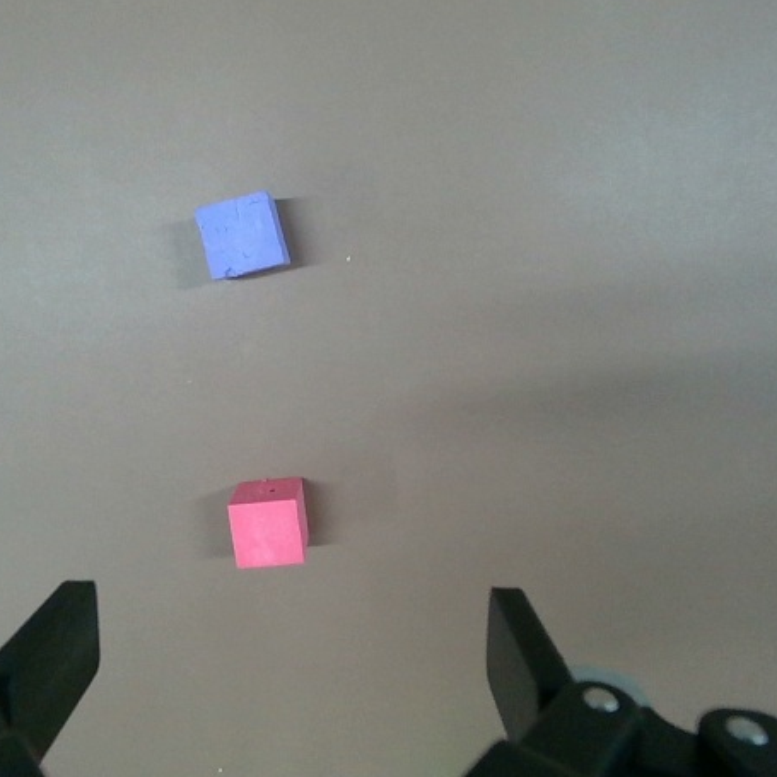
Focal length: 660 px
<question>From the camera's view, to sweep the red-pink block at (268, 521) away from the gripper, do you sweep to the right?</question>
<answer>no</answer>
<question>Picture a shutter sliding down over the image from the top. Which gets covered first: the purple-blue cube at (241, 229) or the red-pink block at (268, 521)?</question>
<answer>the purple-blue cube</answer>
<question>When handing tools across in bottom-to-top image order, which of the red-pink block at (268, 521) or the purple-blue cube at (241, 229) passes over last?</question>
<answer>the purple-blue cube</answer>
